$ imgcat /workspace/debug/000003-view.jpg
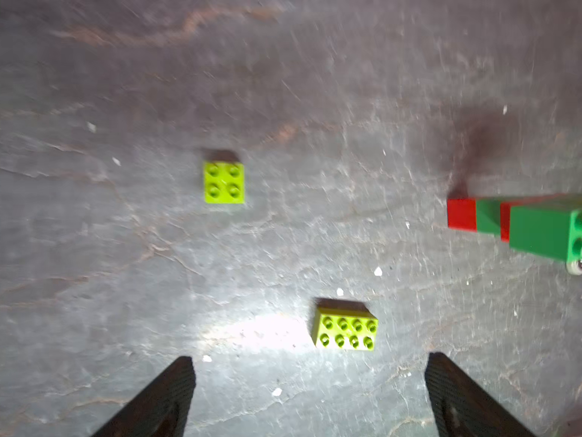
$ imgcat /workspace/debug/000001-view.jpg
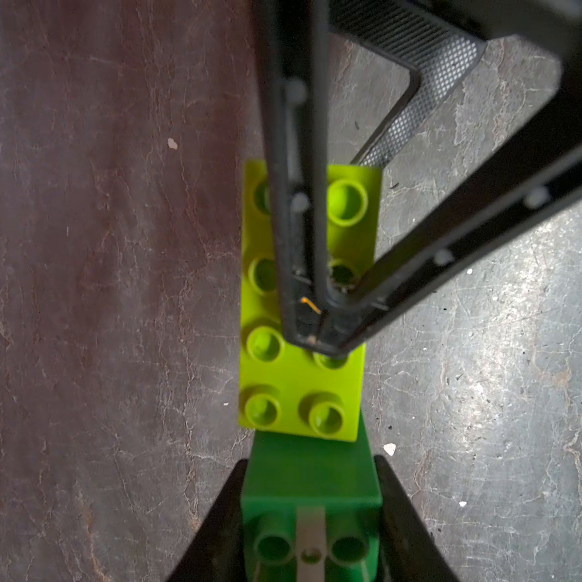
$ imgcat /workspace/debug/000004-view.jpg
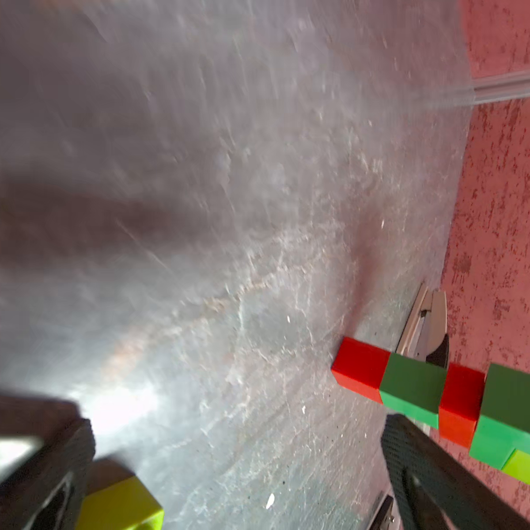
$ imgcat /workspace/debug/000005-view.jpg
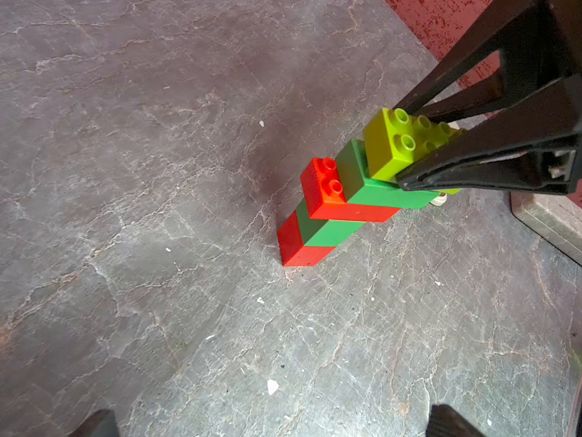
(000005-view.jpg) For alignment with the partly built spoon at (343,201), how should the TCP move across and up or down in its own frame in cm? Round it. right by 4 centimeters, up by 2 centimeters
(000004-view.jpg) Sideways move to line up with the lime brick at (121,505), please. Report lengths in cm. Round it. left by 4 centimeters
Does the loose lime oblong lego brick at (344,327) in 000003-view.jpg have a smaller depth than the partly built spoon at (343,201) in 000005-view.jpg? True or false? false
